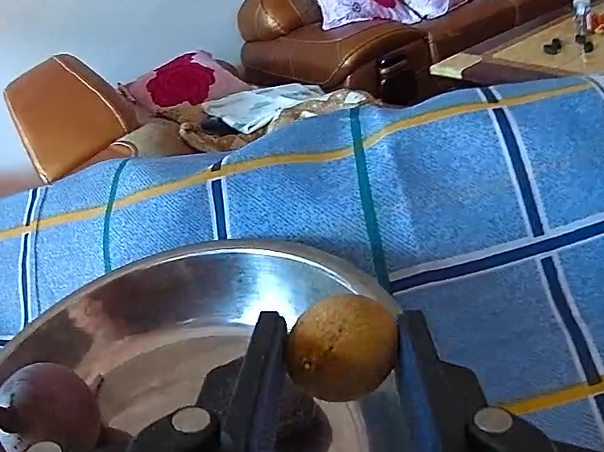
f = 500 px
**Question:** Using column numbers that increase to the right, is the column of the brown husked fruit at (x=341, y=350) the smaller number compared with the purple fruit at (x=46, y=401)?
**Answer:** no

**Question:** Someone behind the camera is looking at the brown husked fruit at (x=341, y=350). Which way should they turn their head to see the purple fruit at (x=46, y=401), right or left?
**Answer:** left

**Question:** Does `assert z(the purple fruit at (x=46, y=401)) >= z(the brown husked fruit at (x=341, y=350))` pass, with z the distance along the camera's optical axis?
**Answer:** yes

